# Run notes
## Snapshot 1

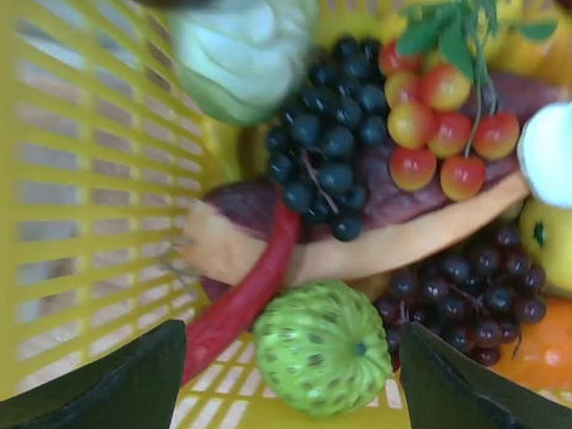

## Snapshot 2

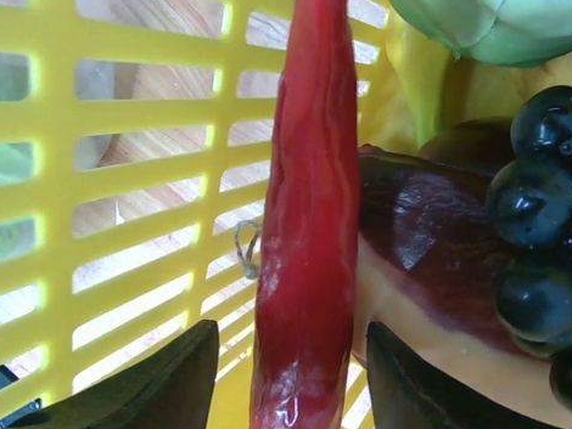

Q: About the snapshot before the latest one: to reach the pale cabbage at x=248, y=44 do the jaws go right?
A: no
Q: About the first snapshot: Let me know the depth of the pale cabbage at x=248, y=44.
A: Along the camera's viewing axis, the pale cabbage at x=248, y=44 is 0.242 m out.
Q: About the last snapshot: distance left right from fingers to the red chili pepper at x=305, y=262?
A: Measured sideways from the fingers, the position of the red chili pepper at x=305, y=262 is 0.005 m to the right.
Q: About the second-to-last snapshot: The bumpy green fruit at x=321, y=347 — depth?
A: In camera coordinates, the bumpy green fruit at x=321, y=347 has a depth of 0.235 m.
